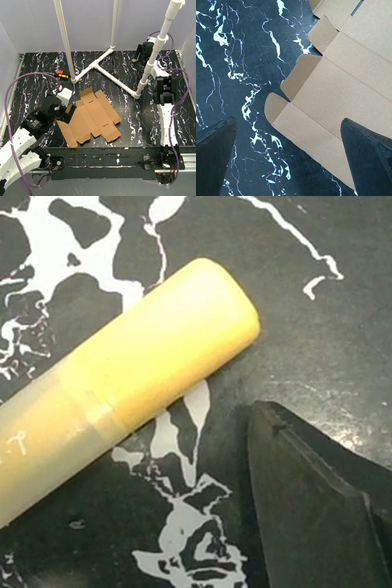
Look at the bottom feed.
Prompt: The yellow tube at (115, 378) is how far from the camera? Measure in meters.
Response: Roughly 0.15 meters from the viewpoint.

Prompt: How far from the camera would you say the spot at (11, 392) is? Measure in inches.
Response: That's 7 inches.

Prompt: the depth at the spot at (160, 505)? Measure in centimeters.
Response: The spot at (160, 505) sits about 16 centimeters away.

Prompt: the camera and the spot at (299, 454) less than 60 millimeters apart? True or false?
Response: False

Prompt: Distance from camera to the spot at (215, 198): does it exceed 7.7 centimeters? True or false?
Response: True

